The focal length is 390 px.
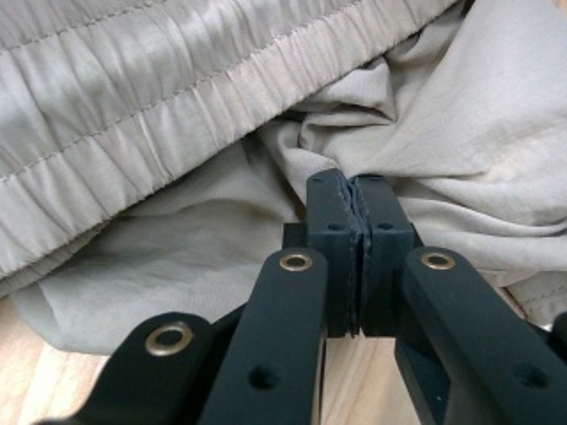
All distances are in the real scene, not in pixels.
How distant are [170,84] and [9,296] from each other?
0.086 meters

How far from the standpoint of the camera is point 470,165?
0.105m

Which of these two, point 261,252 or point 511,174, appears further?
point 261,252

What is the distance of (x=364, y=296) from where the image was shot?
0.287 ft

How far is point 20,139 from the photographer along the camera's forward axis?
0.105m

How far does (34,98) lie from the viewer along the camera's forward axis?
4.07 inches

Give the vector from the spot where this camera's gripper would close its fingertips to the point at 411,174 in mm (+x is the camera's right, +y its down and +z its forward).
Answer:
(20, -14, 4)

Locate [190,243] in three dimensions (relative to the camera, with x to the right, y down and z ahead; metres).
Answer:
(-0.031, 0.010, 0.133)

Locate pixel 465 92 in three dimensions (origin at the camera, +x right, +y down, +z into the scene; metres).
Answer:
(0.057, -0.038, 0.116)

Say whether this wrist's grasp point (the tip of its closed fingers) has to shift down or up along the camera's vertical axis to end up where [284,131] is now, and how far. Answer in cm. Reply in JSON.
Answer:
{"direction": "up", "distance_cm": 3.0}

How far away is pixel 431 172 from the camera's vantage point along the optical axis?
11.1 cm

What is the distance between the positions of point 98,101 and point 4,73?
0.021 meters

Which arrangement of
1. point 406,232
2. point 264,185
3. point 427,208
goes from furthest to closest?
point 264,185, point 427,208, point 406,232

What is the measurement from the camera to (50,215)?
0.112 metres

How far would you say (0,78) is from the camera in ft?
0.333

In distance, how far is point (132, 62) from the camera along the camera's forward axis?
0.119 meters

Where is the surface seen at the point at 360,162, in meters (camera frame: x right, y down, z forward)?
(0.025, -0.016, 0.123)

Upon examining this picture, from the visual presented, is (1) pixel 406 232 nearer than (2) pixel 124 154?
Yes

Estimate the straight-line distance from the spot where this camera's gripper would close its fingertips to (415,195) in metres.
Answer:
0.026

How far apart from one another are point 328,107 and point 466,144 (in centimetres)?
4.6

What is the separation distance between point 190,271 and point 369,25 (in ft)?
0.326

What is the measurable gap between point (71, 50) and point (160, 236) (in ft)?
0.197

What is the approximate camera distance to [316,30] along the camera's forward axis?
0.382 feet

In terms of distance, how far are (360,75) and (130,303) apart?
0.103 meters

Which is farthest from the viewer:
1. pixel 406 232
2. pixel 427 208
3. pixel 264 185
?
pixel 264 185

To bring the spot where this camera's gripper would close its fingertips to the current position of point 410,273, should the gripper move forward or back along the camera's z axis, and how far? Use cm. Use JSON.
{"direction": "back", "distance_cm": 3.6}

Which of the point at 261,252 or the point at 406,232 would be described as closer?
the point at 406,232
